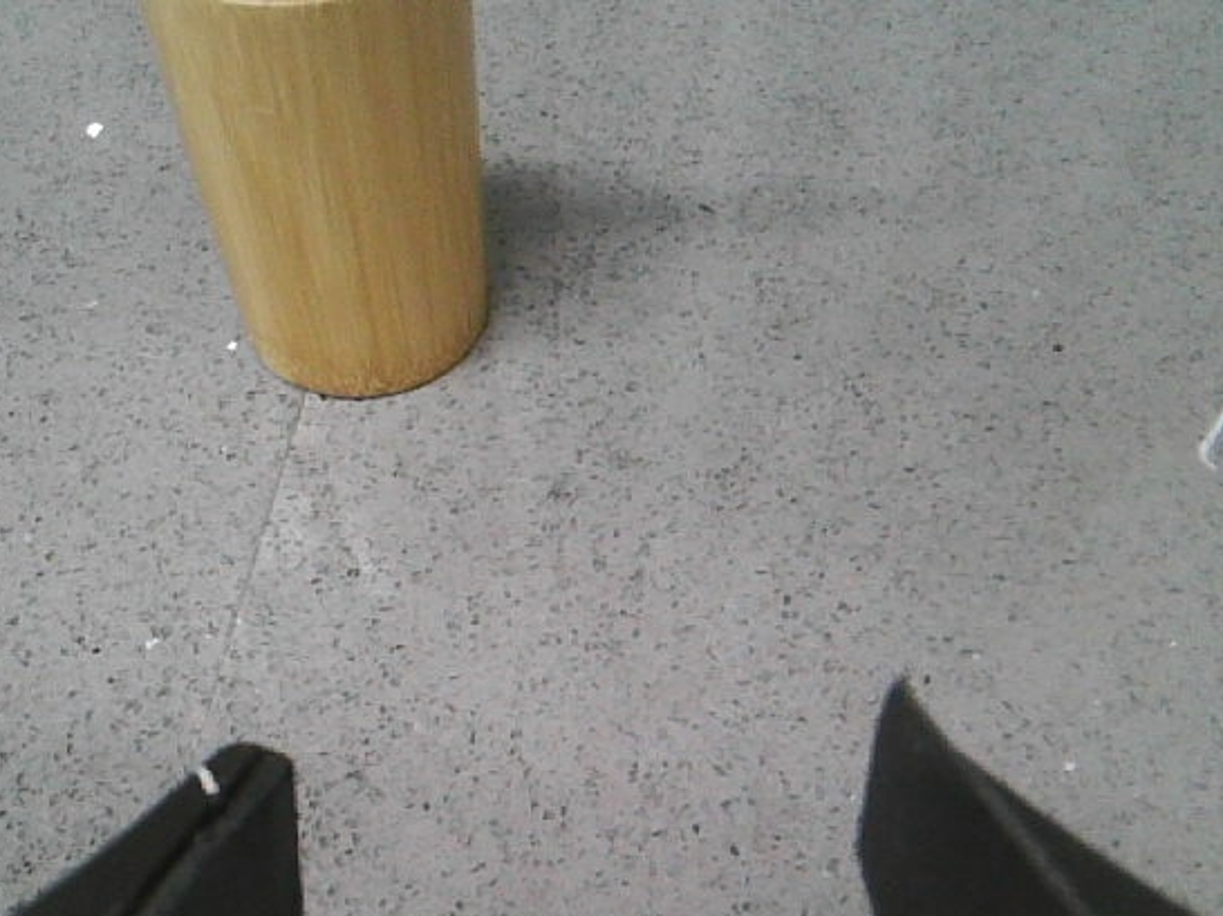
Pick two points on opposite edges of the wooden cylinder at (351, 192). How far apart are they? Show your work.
Physical span ≈ 7.6 cm
Edge pixels: (203, 202), (482, 185)
Span in pixels = √((482 - 203)² + (202 - 185)²) = 280 px
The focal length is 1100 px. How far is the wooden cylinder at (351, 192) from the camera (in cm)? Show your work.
Depth = focal length · physical span / span in pixels = 1100 · 7.6 / 280 = 29.9 cm
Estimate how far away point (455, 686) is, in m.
0.292
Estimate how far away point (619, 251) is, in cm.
38.3
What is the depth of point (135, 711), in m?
0.289
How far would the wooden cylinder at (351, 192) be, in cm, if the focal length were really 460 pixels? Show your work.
Depth = focal length · physical span / span in pixels = 460 · 7.6 / 280 = 12.5 cm
